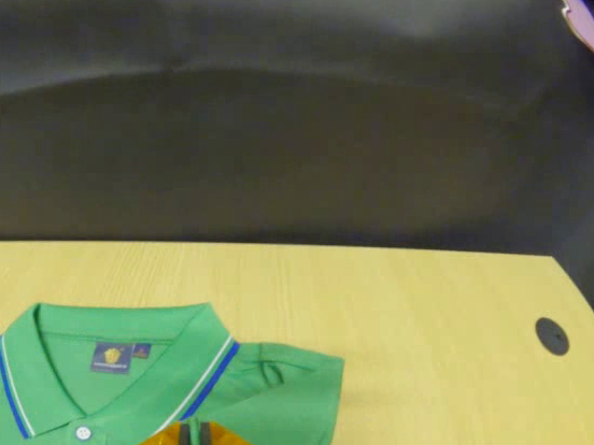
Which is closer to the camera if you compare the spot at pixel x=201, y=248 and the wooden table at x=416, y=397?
Closer: the wooden table at x=416, y=397
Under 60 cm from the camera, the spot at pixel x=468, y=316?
Yep
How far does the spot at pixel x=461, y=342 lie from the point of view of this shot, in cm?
It's about 25.3 cm away.
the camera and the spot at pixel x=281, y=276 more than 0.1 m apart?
Yep
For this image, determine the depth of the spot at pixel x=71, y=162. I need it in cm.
That's 26.4 cm.
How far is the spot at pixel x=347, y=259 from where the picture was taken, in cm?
I'd estimate 33.5 cm.
